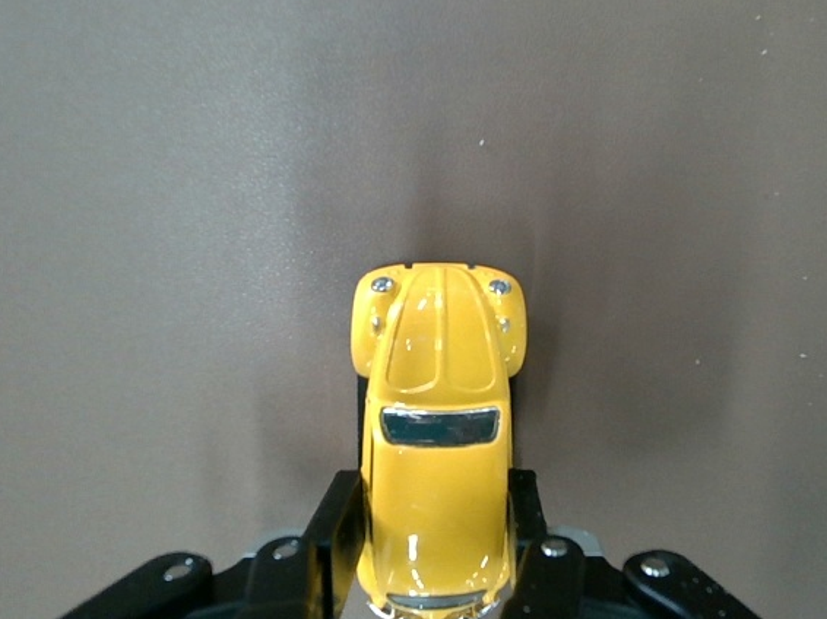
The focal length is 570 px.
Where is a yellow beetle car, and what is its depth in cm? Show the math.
Pixel: (437, 327)
Edge pixels: (360, 444), (512, 444)
Size in the image = 512 - 360 = 152 px
Real size ~ 3.8 cm
Distance = focal length * real size / size in the image = 570 * 3.8 / 152 = 14.2 cm
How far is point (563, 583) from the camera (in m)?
0.103
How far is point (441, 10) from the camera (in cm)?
15.0
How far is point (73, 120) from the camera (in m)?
0.145
